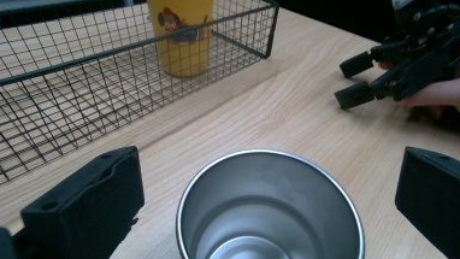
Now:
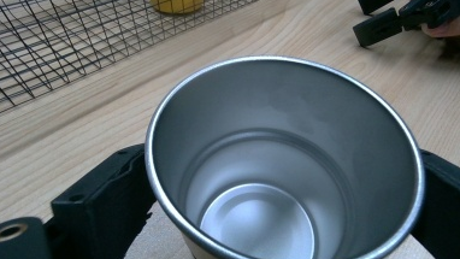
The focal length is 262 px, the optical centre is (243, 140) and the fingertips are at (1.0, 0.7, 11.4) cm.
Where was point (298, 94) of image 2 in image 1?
[282, 174]
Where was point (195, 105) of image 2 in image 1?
[206, 185]
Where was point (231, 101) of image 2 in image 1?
[232, 178]
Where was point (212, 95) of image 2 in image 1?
[219, 176]
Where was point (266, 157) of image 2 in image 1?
[259, 216]
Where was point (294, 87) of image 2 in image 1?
[279, 169]
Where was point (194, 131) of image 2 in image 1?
[204, 202]
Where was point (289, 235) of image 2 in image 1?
out of view
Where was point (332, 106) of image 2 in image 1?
[308, 184]
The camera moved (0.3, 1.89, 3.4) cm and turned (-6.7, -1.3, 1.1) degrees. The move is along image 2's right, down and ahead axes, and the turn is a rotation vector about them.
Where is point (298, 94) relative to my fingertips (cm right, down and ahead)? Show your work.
Same point in image 1: (282, 174)
Lens distortion: small
With the camera's turn undone = (282, 174) rotated by (6.7, 1.3, -1.1) degrees = (288, 142)
Parallax in y = 142 - 94 = 48 px
Pixels from centre = 142 - 140 = 2 px
Depth = (focal length · move down - pixels from centre · move ahead) / parallax = (262 · 1.89 - 2 · 3.4) / 48 = (495.18 - 6.8) / 48 = 488.38 / 48 = 10.2 cm
Right of the camera = (x - centre x) · depth / focal length = (298 - 243) · 10.2 / 262 = 2.1 cm
Down from the camera = (y - centre y) · depth / focal length = (94 - 140) · 10.2 / 262 = -1.8 cm
From the fingertips = (right, down, depth) - fingertips = (2.1, -1.8, 10.2) - (1.0, 0.7, 11.4) = (1.1, -2.5, -1.2) cm
Between the fingers? no
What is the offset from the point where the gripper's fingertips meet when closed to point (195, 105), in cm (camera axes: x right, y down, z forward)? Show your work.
Same point in image 1: (206, 185)
Lens distortion: small
With the camera's turn undone = (206, 185) rotated by (6.7, 1.3, -1.1) degrees = (213, 154)
Parallax in y = 154 - 105 = 49 px
Pixels from centre = 154 - 140 = 14 px
Depth = (focal length · move down - pixels from centre · move ahead) / parallax = (262 · 1.89 - 14 · 3.4) / 49 = (495.18 - 47.6) / 49 = 447.58 / 49 = 9.1 cm
Right of the camera = (x - centre x) · depth / focal length = (195 - 243) · 9.1 / 262 = -1.7 cm
Down from the camera = (y - centre y) · depth / focal length = (105 - 140) · 9.1 / 262 = -1.2 cm
From the fingertips = (right, down, depth) - fingertips = (-1.7, -1.2, 9.1) - (1.0, 0.7, 11.4) = (-2.7, -1.9, -2.3) cm
Between the fingers? no
